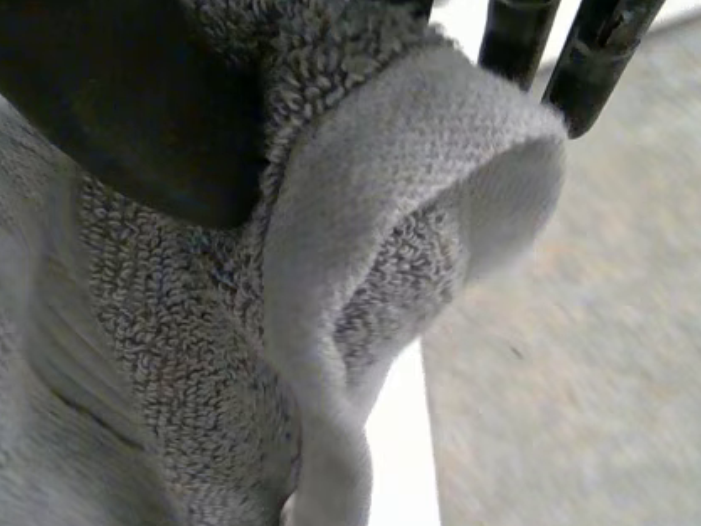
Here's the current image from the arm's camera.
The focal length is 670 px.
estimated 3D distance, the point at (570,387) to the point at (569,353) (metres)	0.034
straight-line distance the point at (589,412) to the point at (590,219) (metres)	0.211
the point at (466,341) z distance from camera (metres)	0.712
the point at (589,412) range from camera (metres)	0.626
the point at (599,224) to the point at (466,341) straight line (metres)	0.187
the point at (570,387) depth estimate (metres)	0.645
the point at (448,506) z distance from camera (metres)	0.636
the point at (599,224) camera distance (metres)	0.714
